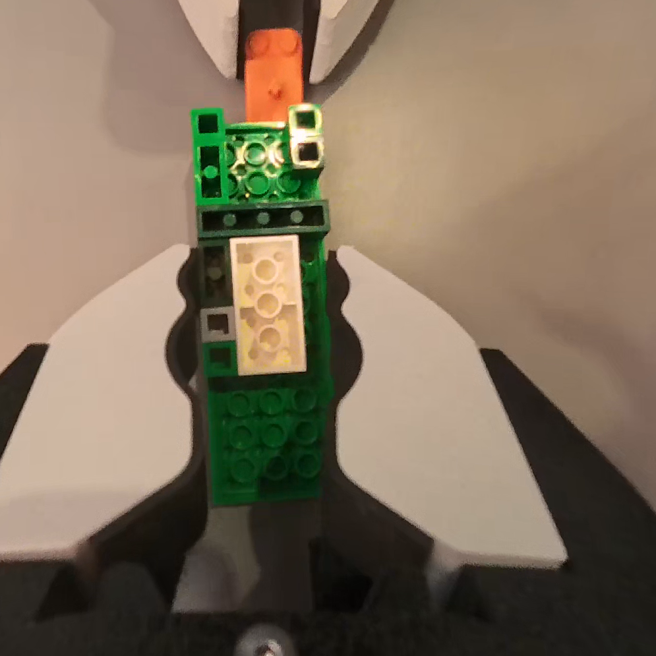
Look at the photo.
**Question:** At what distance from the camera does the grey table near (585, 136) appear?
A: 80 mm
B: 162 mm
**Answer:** B

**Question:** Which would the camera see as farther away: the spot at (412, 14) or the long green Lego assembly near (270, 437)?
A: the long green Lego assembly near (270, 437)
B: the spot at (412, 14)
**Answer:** B

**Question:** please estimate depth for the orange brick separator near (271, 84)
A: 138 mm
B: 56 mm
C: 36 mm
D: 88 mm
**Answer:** A

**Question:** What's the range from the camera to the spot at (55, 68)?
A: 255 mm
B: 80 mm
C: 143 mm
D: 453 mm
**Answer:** C

